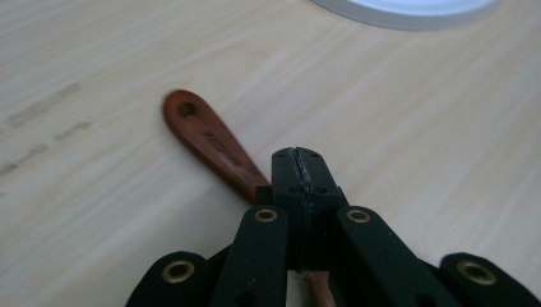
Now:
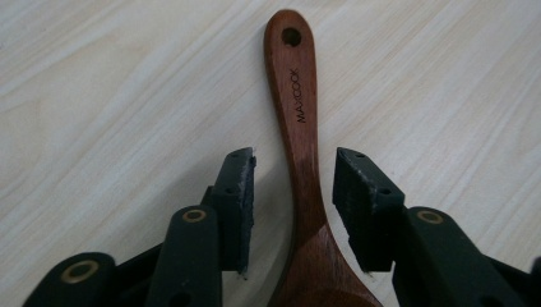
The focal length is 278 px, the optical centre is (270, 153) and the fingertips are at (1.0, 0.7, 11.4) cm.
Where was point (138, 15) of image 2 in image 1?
[263, 32]
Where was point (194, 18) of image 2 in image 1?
[304, 37]
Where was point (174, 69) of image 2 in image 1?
[289, 69]
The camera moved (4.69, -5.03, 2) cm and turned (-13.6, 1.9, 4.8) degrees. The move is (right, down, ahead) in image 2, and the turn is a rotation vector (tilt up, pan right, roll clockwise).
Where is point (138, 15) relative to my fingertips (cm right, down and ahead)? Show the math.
In image 1: (263, 32)
Lens distortion: small
Without the rotation = (263, 32) rotated by (13.6, -1.9, -4.8) degrees = (237, -56)
Shift in x = 237 - 138 = 99 px
Pixels from centre = 237 - 270 = -33 px
Depth = (focal length * move right - pixels from centre * move ahead) / shift = (278 * 4.69 - (-33) * 2) / 99 = (1303.82 - (-66)) / 99 = 1369.82 / 99 = 13.8 cm
Right of the camera = (x - centre x) * depth / focal length = (138 - 270) * 13.8 / 278 = -6.6 cm
Down from the camera = (y - centre y) * depth / focal length = (15 - 153) * 13.8 / 278 = -6.9 cm
From the fingertips = (right, down, depth) - fingertips = (-6.6, -6.9, 13.8) - (1.0, 0.7, 11.4) = (-7.6, -7.6, 2.4) cm
Between the fingers? no
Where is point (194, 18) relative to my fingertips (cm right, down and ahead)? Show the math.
In image 1: (304, 37)
Lens distortion: small
Without the rotation = (304, 37) rotated by (13.6, -1.9, -4.8) degrees = (285, -53)
Shift in x = 285 - 194 = 91 px
Pixels from centre = 285 - 270 = 15 px
Depth = (focal length * move right - pixels from centre * move ahead) / shift = (278 * 4.69 - 15 * 2) / 91 = (1303.82 - 30) / 91 = 1273.82 / 91 = 14.0 cm
Right of the camera = (x - centre x) * depth / focal length = (194 - 270) * 14.0 / 278 = -3.8 cm
Down from the camera = (y - centre y) * depth / focal length = (18 - 153) * 14.0 / 278 = -6.8 cm
From the fingertips = (right, down, depth) - fingertips = (-3.8, -6.8, 14.0) - (1.0, 0.7, 11.4) = (-4.8, -7.5, 2.6) cm
Between the fingers? no
